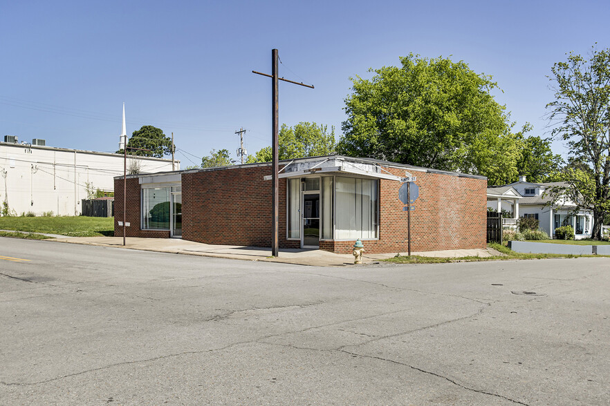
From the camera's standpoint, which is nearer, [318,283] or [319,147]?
[318,283]

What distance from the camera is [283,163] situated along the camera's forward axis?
20844 mm

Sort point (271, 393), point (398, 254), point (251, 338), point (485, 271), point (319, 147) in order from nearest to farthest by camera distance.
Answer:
1. point (271, 393)
2. point (251, 338)
3. point (485, 271)
4. point (398, 254)
5. point (319, 147)

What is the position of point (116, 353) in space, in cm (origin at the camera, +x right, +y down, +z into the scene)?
(-208, 166, 542)

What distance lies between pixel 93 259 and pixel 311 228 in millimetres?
8637

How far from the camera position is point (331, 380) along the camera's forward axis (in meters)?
4.57

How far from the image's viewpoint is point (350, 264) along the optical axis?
53.0 ft

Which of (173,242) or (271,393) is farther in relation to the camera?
(173,242)

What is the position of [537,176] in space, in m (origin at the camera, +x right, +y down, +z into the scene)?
(29.78, -3.42, 62.91)

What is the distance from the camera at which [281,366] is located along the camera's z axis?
195 inches

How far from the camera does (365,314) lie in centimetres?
763

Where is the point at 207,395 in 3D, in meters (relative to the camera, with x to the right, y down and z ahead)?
(-0.83, 1.64, 4.15)

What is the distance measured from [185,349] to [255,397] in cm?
169

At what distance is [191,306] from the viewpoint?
26.6ft

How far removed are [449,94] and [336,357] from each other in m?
34.5

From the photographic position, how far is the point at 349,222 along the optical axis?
797 inches

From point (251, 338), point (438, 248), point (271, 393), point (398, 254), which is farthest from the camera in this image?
point (438, 248)

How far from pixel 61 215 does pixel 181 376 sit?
55776 mm

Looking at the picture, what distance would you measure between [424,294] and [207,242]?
51.0ft

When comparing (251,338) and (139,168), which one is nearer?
(251,338)

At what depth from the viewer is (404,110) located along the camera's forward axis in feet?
120

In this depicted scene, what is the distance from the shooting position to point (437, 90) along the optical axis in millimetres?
36625

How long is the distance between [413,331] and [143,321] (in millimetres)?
3787
